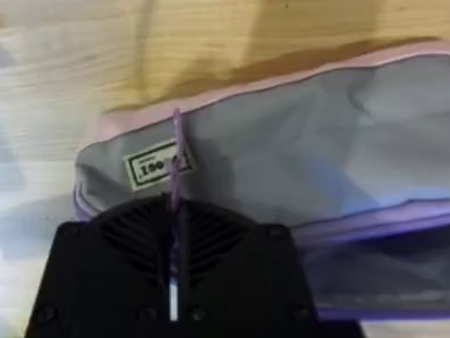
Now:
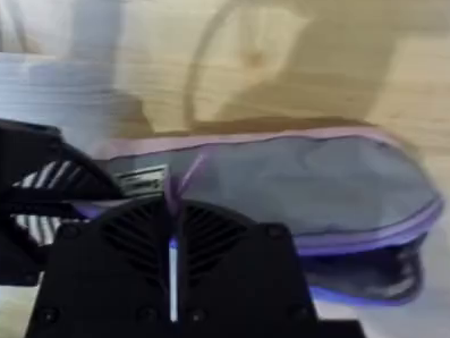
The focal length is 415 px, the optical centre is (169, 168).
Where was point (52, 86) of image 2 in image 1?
[28, 63]
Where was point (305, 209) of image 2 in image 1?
[376, 160]
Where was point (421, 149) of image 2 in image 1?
out of view
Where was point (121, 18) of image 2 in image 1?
out of view
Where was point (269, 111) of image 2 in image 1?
[298, 45]
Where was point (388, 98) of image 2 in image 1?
out of view
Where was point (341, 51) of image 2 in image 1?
out of view
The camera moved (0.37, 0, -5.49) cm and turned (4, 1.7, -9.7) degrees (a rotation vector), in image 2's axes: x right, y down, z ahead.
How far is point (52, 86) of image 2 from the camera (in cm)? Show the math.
Match in image 1: (28, 63)
Lens distortion: small
Without the rotation = (28, 63) rotated by (-4, -1.7, 9.7) degrees = (34, 69)
Parallax in x = 34 - 52 = -18 px
Pixels from centre = 34 - 169 = -135 px
Depth = (focal length × move right - pixels from centre × move ahead) / parallax = (415 × 0.37 - (-135) × (-5.49)) / (-18) = (153.55 - 741.15) / (-18) = -587.6 / (-18) = 32.6 cm
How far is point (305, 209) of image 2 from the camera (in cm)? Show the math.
Match in image 1: (376, 160)
Lens distortion: small
Without the rotation = (376, 160) rotated by (-4, -1.7, 9.7) degrees = (358, 222)
Parallax in x = 358 - 305 = 53 px
Pixels from centre = 358 - 169 = 189 px
Depth = (focal length × move right - pixels from centre × move ahead) / parallax = (415 × 0.37 - 189 × (-5.49)) / 53 = (153.55 - (-1037.61)) / 53 = 1191.16 / 53 = 22.5 cm
